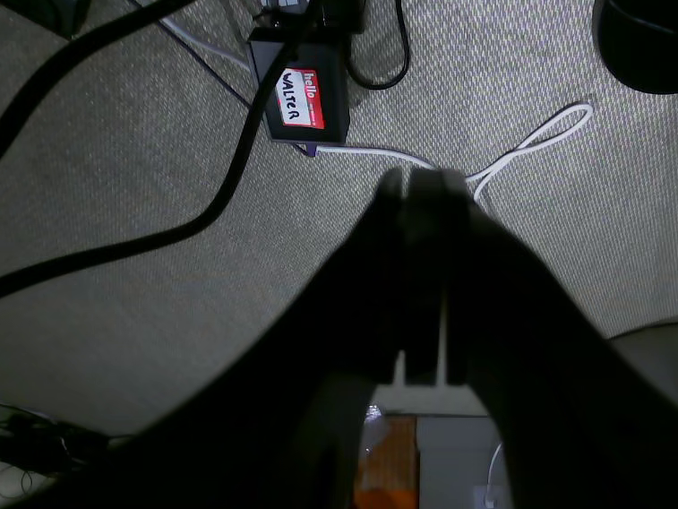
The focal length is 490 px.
I'd like the distance from the camera to the spot at pixel (159, 386). Report lengths in centimeters. A rough figure will do. Looks like 139 centimeters.
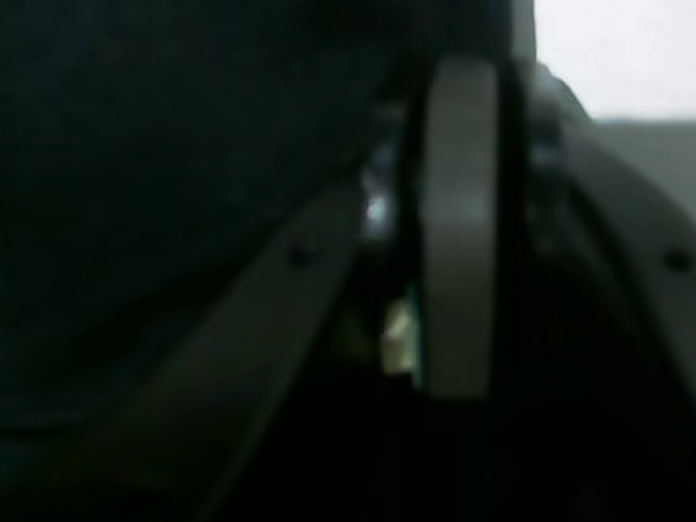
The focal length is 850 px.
I'd like the distance from the camera to the spot at pixel (106, 123). Report lengths in centimeters. A rough figure will do. Looks like 15 centimeters.
